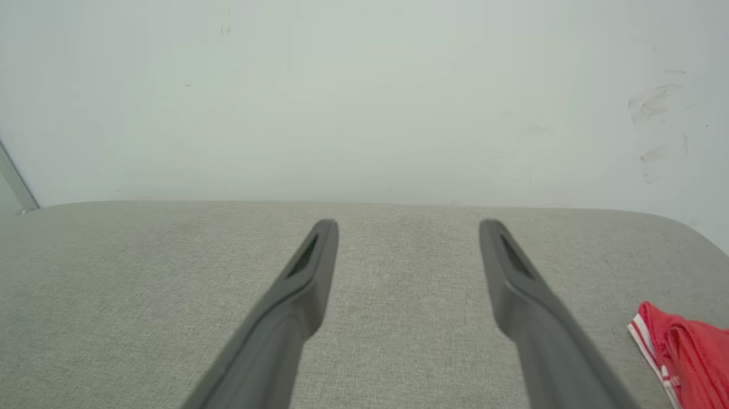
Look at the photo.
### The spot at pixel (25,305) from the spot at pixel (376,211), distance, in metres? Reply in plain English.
The real-world distance between the spot at pixel (25,305) and the spot at pixel (376,211) is approximately 0.41 metres.

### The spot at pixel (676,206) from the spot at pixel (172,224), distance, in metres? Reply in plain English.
The real-world distance between the spot at pixel (676,206) and the spot at pixel (172,224) is approximately 0.87 metres.

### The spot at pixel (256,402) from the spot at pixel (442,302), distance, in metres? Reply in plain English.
The real-world distance between the spot at pixel (256,402) and the spot at pixel (442,302) is approximately 0.29 metres.

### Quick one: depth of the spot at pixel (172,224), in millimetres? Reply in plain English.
Measured from the camera, the spot at pixel (172,224) is 542 millimetres away.

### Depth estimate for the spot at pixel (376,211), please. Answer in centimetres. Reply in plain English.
The spot at pixel (376,211) lies at roughly 53 centimetres from the camera.

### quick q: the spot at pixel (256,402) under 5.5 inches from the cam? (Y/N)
Y

